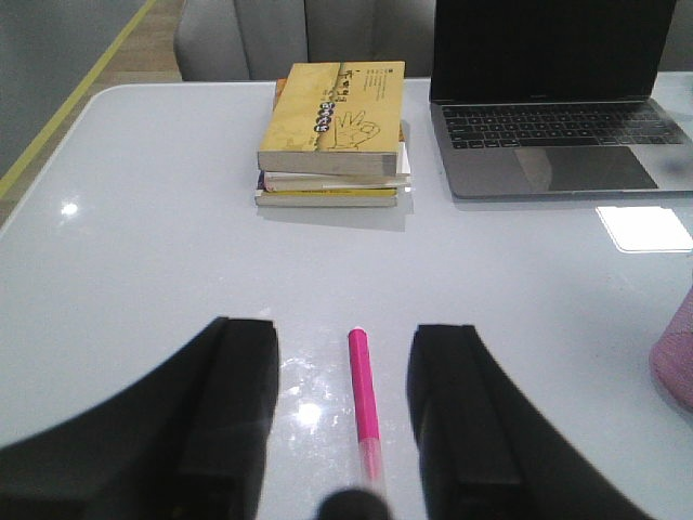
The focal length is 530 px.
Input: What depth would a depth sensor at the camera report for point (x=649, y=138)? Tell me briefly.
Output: 650 millimeters.
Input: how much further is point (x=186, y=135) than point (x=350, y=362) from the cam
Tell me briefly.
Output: Close to 266 millimeters.
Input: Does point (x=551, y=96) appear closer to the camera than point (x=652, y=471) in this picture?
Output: Nope.
